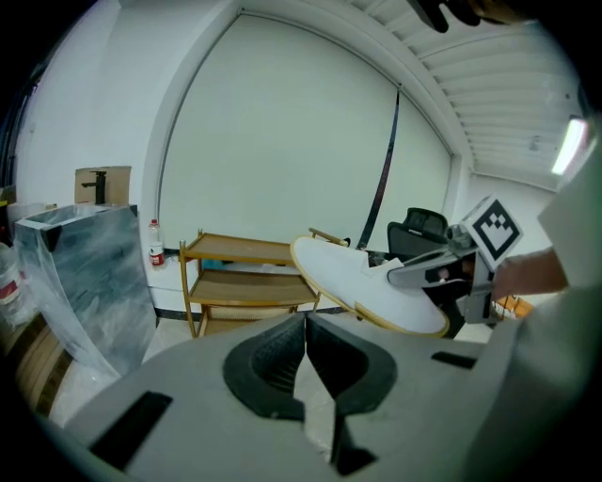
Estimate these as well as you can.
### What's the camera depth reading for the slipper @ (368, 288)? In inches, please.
7.6in from the camera.

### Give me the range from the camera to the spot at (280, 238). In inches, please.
41.3in, roughly.

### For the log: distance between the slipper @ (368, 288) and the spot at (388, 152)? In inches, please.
Straight line: 60.9in.

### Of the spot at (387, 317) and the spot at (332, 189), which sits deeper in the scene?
the spot at (332, 189)

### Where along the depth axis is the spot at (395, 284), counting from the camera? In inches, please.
I'd say 7.3in.

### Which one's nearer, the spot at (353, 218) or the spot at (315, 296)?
The spot at (315, 296) is in front.

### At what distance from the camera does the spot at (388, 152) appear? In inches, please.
Estimated at 45.2in.

